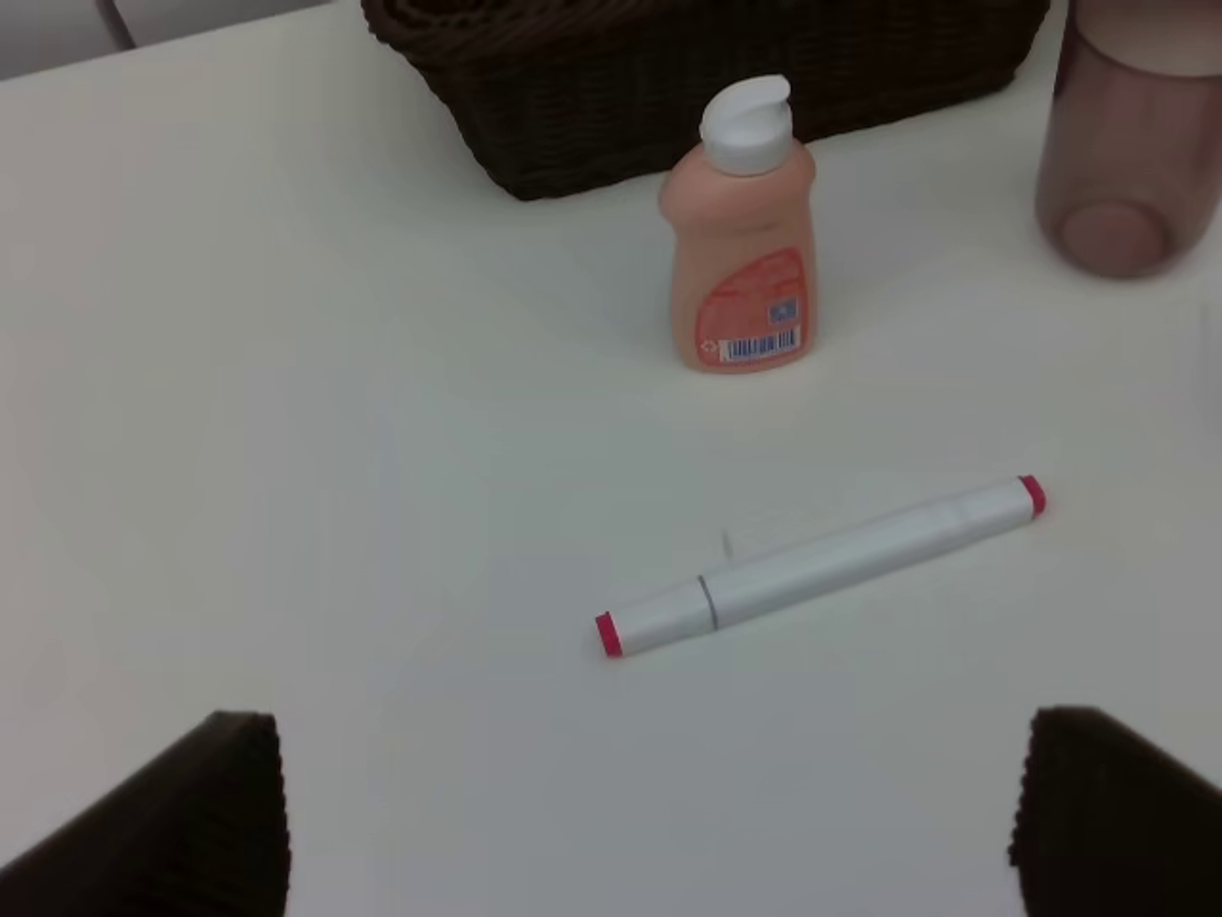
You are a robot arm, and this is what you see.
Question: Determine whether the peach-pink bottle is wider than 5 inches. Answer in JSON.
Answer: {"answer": false}

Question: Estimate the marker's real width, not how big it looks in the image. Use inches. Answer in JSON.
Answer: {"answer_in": 0.7}

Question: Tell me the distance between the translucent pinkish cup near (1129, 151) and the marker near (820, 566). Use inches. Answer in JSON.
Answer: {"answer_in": 7.1}

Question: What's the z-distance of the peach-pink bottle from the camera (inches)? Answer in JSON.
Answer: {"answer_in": 15.3}

